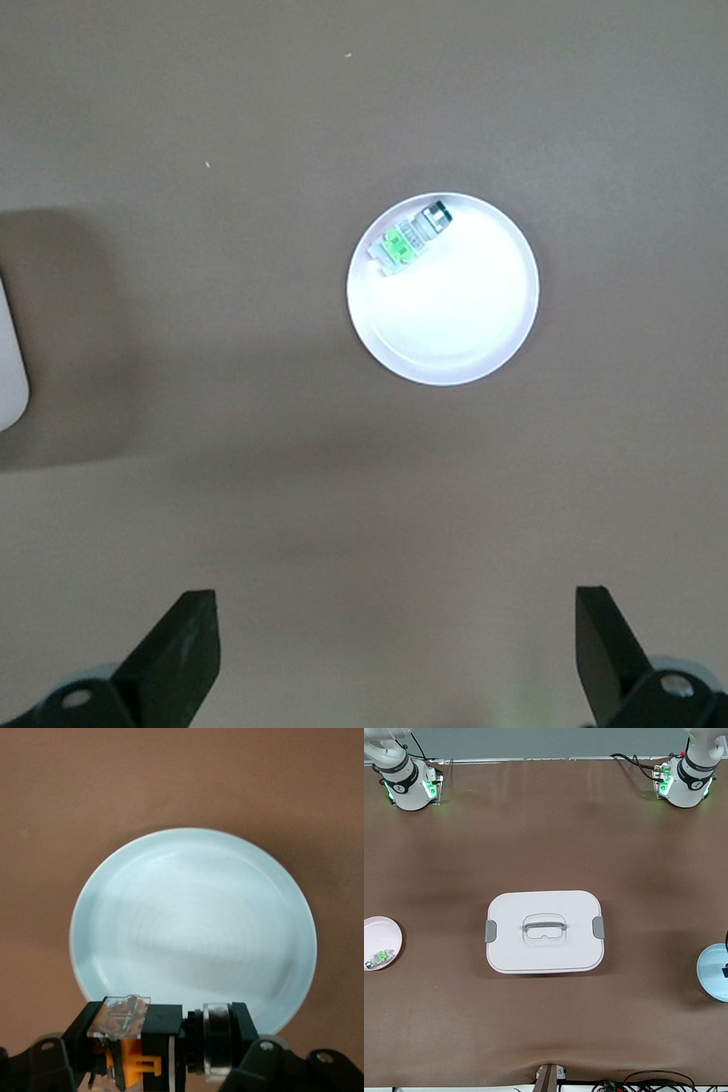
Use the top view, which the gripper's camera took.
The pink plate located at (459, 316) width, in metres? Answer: About 0.19 metres.
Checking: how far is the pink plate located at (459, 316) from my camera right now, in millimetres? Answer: About 605 millimetres.
